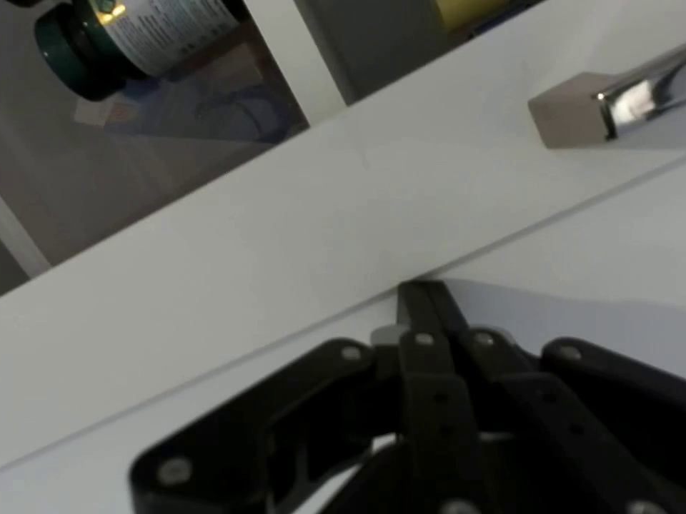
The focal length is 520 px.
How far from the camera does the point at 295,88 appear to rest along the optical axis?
190mm

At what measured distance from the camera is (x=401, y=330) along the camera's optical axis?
5.94 inches

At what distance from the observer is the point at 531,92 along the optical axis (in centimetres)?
15.2

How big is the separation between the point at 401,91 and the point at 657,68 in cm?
6.4

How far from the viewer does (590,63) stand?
148 mm

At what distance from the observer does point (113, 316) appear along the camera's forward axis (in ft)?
0.60

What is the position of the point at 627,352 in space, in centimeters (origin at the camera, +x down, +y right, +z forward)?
(3.1, 9.3, 17.4)

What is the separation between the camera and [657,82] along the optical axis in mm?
123

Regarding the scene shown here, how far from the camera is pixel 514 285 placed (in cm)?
17.2

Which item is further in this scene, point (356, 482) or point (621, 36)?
point (621, 36)

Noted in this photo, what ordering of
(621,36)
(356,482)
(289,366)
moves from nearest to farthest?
(356,482) < (289,366) < (621,36)

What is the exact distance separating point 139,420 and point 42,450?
0.147 feet

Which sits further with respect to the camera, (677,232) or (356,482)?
(677,232)

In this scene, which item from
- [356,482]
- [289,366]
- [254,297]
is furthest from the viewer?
[254,297]

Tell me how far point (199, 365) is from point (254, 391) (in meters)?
0.09

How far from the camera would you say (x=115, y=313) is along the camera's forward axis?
0.18 m

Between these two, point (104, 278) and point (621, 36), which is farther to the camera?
point (104, 278)

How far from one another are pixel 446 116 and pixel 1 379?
186 mm

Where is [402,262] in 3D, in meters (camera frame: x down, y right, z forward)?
(0.002, 0.019, 0.170)

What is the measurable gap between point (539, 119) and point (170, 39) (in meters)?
0.14

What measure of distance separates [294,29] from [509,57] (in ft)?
0.25

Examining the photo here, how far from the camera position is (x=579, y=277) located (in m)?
0.17

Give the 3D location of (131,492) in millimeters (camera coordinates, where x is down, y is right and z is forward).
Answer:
(36, -32, 79)
